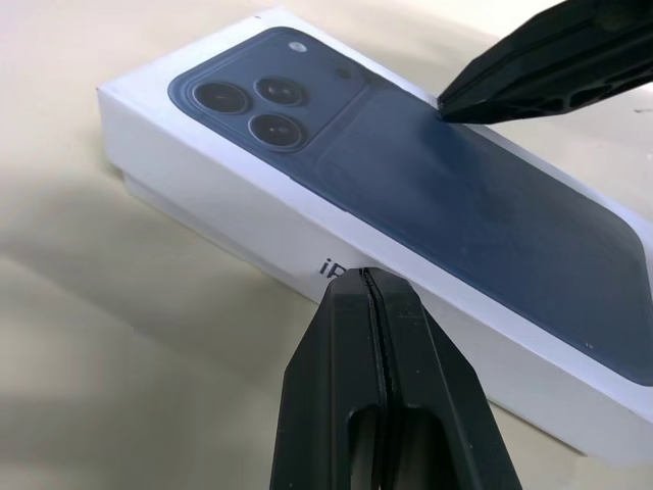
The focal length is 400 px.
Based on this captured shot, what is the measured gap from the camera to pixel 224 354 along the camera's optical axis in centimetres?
10.6

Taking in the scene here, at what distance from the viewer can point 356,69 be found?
142 mm

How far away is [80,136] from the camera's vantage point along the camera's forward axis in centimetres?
13.1

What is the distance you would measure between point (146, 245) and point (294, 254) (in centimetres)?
4.6

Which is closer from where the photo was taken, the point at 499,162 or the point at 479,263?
the point at 479,263

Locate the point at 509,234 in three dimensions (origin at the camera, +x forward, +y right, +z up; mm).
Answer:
(113, 52, 4)

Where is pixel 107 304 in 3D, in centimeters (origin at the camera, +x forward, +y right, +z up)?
(10.6, -5.8, -1.5)

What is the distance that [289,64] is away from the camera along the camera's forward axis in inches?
5.04

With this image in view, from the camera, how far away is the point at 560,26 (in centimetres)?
11.2

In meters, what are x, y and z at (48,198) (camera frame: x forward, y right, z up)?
(0.117, -0.081, 0.014)

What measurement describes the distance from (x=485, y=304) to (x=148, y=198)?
0.097 metres

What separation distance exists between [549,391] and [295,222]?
76 mm

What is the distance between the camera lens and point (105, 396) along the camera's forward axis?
0.311 ft

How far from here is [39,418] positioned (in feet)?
0.295

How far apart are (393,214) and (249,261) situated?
4.4 centimetres

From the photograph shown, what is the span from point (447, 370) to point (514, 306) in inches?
1.71

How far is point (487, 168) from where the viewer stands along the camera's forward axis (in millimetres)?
132

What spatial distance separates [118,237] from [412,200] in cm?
8.4

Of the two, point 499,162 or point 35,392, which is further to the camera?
point 499,162

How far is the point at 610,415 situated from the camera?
0.318ft
